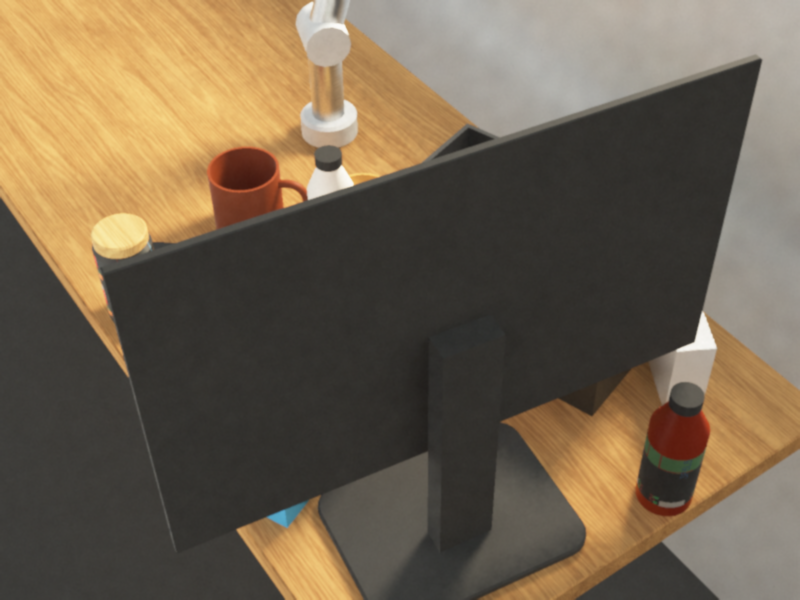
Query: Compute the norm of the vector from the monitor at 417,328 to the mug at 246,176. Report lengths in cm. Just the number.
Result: 58.5
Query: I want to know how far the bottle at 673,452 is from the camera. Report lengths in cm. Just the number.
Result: 108.3
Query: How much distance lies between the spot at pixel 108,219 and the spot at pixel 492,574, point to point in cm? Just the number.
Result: 54.9
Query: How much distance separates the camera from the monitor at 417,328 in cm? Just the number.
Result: 92.8
